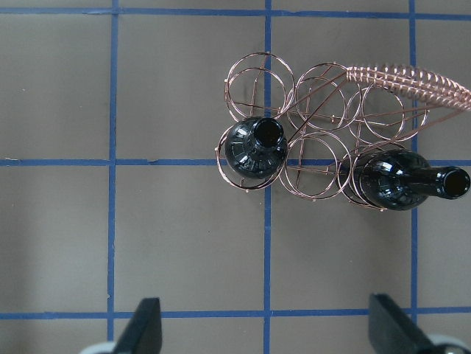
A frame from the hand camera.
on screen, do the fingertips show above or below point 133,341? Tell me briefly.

In the camera image, the fingertips are above point 133,341.

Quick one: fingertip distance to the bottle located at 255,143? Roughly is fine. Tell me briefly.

Distance from the claw tips to the bottle located at 255,143 is estimated at 0.15 m.

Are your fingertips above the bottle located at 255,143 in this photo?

No.

